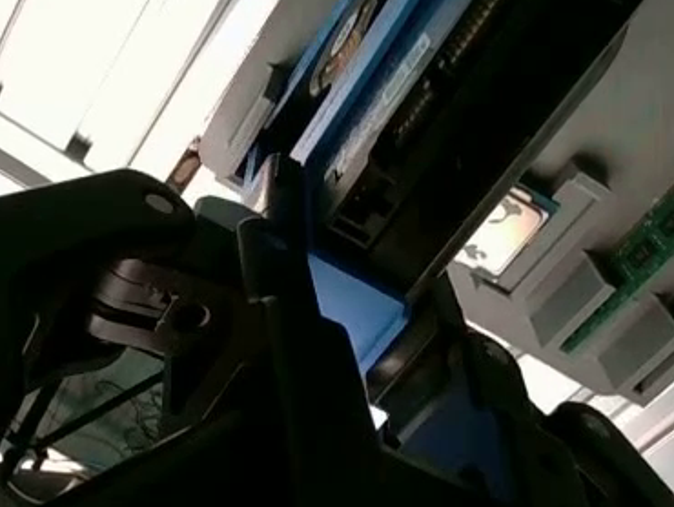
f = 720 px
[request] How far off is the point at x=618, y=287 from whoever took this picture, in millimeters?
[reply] 278 mm
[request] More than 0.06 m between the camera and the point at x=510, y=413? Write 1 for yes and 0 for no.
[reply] 1
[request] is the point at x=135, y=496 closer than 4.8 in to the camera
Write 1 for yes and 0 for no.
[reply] 1
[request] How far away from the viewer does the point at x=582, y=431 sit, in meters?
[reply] 0.123 m
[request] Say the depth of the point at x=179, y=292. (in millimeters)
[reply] 108 mm
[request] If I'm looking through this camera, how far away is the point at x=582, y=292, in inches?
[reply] 11.0 in
